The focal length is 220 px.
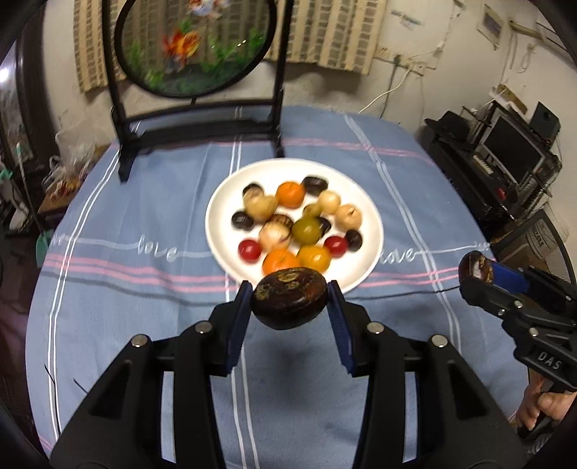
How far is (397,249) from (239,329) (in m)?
0.314

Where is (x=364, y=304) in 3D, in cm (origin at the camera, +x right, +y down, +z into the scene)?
(10.1, 10.1, 27.1)

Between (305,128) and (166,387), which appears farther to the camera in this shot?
(305,128)

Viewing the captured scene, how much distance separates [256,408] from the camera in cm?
17.9

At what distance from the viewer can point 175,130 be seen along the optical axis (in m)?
0.395

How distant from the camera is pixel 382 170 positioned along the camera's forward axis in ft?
1.446

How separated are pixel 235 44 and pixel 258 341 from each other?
468mm

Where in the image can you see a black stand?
[194,47]

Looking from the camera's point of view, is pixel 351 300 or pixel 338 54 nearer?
pixel 351 300

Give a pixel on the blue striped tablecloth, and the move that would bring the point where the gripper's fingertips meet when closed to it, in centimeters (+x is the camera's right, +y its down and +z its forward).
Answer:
[126,224], offset (-26.8, -4.2, 16.5)

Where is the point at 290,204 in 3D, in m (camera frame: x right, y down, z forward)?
(0.003, -0.037, 0.337)

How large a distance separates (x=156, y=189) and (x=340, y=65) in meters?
0.875

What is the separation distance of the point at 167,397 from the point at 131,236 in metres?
0.239

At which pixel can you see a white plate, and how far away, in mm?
(361,202), 353 mm

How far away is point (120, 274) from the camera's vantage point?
0.243m

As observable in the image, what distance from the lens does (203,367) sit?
58 mm

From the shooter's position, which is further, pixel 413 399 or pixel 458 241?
pixel 458 241

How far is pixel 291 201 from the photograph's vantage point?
0.334 meters

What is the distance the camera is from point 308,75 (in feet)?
2.916

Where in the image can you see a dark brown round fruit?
(289,298)

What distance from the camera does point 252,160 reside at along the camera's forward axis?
433mm
